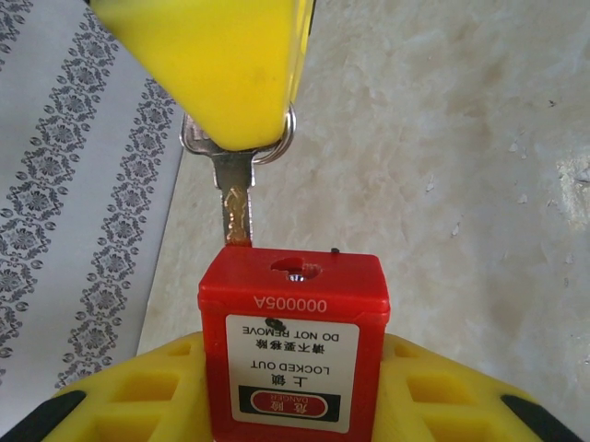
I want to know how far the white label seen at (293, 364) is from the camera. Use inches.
2.9
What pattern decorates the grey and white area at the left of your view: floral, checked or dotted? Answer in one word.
Floral
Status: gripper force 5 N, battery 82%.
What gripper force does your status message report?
The reported gripper force is 5 N.
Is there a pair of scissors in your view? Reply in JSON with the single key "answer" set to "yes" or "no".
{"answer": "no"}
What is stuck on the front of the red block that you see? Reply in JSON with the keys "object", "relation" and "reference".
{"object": "white label", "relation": "on", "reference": "red block"}
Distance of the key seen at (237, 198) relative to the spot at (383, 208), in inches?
11.6
